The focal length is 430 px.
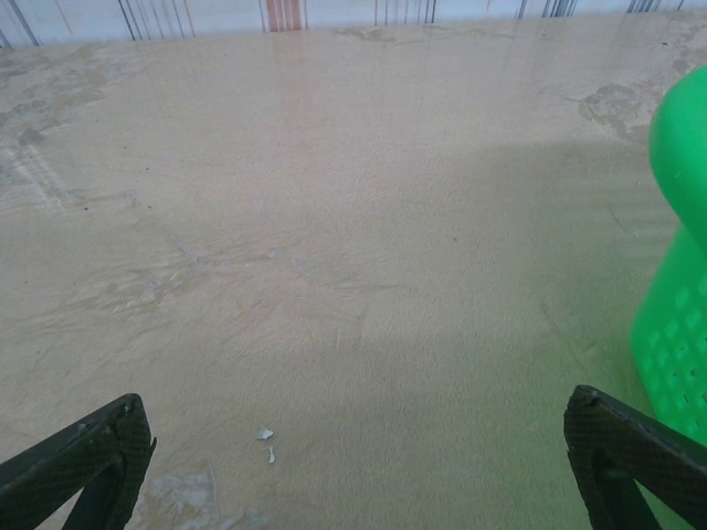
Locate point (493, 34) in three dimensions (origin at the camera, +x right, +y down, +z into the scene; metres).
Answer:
(0.121, -0.190, 0.357)

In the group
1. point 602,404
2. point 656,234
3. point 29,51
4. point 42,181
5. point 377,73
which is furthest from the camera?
point 29,51

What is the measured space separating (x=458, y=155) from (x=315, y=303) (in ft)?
0.435

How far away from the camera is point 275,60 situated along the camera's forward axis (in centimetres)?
33.5

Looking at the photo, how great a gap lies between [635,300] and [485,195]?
8.8cm

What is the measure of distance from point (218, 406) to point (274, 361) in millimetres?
27

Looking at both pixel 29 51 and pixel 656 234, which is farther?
pixel 29 51

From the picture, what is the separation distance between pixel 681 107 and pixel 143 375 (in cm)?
20.3

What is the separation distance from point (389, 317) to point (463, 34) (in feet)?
0.931

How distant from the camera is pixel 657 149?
117 mm

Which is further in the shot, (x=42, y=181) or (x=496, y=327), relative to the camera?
(x=42, y=181)

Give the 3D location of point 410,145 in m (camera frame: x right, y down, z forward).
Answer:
(0.038, -0.072, 0.264)

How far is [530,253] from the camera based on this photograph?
20.8 centimetres

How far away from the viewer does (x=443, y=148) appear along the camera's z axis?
26.2 centimetres

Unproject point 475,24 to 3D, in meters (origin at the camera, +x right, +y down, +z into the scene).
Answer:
(0.109, -0.205, 0.368)

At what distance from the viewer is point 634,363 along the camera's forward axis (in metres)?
0.172

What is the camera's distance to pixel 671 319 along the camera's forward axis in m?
0.139

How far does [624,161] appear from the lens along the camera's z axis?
0.251 m

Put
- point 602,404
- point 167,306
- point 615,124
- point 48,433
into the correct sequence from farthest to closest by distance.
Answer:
point 615,124 > point 167,306 > point 48,433 > point 602,404

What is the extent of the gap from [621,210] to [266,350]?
0.196 meters

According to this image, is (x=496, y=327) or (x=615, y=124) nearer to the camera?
(x=496, y=327)

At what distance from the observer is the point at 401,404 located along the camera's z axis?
0.163 metres

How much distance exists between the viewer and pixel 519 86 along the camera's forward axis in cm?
30.5
